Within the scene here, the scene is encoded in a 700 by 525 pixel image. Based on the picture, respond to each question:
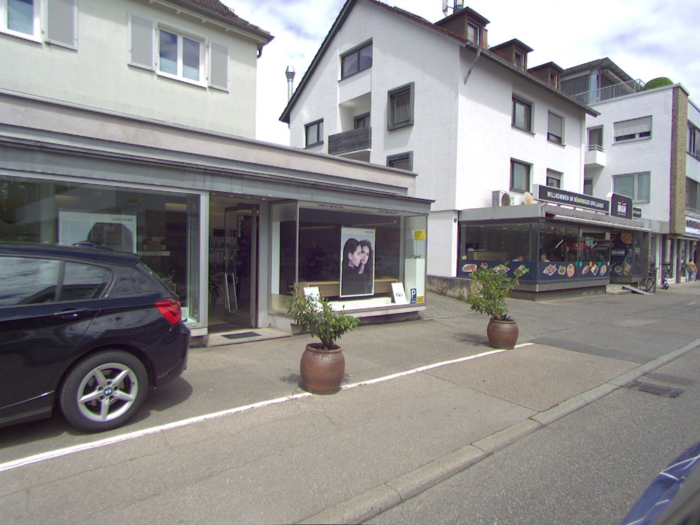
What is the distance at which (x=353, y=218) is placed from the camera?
1132 centimetres

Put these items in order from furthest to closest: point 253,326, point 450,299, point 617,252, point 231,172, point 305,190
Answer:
1. point 617,252
2. point 450,299
3. point 253,326
4. point 305,190
5. point 231,172

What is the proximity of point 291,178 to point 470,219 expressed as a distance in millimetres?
10845

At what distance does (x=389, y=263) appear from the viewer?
34.1 feet

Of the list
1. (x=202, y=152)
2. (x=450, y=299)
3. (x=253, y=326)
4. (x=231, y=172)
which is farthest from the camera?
(x=450, y=299)

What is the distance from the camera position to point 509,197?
1732 centimetres

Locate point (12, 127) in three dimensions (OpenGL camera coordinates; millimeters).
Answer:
(-4109, 1587, -5052)

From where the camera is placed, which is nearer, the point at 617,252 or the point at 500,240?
the point at 617,252

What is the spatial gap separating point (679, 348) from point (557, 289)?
8.21 m

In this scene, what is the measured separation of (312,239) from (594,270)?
12.1m

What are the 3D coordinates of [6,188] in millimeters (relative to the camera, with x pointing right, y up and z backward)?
(-6835, 1418, -8242)

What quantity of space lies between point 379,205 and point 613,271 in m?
14.7

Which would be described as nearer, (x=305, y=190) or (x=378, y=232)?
(x=305, y=190)

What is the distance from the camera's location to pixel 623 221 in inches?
754

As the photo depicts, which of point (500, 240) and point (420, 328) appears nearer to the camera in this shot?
point (420, 328)

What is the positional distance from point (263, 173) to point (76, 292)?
4.17 metres

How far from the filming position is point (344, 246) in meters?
8.21

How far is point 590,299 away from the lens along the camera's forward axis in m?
15.6

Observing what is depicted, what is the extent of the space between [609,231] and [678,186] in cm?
765

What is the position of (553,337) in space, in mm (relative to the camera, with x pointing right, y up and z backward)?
(3676, -1311, -8128)

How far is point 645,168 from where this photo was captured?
26.3 m

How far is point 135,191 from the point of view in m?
5.33

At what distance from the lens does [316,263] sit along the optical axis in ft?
37.3
